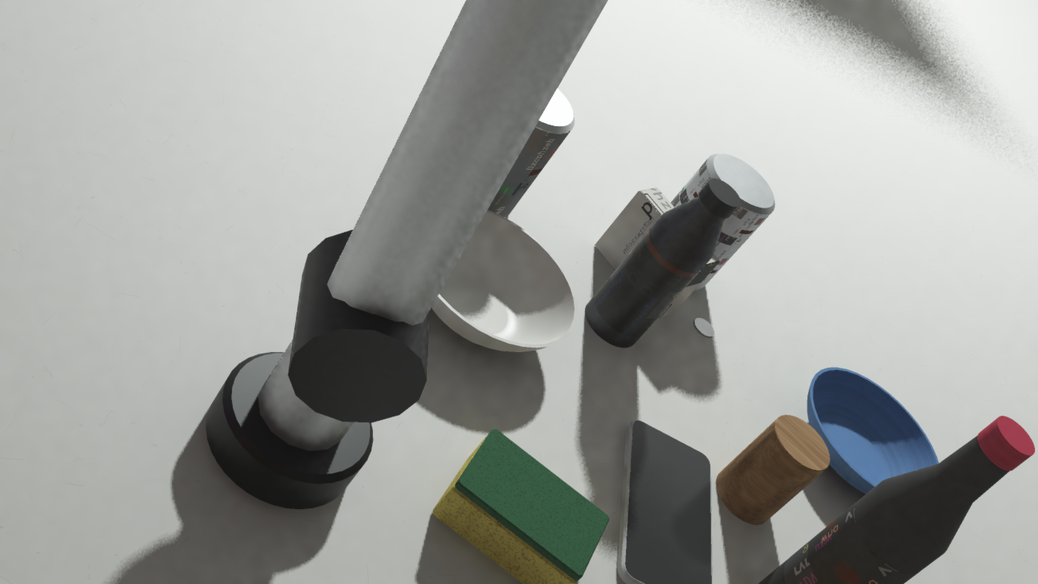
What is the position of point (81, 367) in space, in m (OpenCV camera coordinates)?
(-0.256, 0.044, 0.729)

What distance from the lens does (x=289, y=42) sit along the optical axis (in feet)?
3.514

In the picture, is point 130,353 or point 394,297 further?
point 130,353

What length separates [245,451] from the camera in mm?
712

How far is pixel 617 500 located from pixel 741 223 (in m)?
0.305

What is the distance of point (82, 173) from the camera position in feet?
2.742

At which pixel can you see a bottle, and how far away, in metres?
[907,516], 0.801 metres

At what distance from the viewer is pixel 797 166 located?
1.456m

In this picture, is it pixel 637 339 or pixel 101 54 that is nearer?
pixel 101 54

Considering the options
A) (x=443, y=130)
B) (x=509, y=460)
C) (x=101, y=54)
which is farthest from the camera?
(x=101, y=54)

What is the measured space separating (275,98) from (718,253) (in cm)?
40.5

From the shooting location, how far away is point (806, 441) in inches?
36.92

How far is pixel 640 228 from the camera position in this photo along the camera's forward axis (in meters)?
1.074

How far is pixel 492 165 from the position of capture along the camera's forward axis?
1.958 feet

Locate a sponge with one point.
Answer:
(521,514)

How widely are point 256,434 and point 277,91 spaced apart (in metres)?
0.388

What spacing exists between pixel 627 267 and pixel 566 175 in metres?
0.199

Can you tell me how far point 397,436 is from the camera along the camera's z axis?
2.709 feet

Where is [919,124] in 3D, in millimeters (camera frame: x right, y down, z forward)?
(572, -240, 1778)
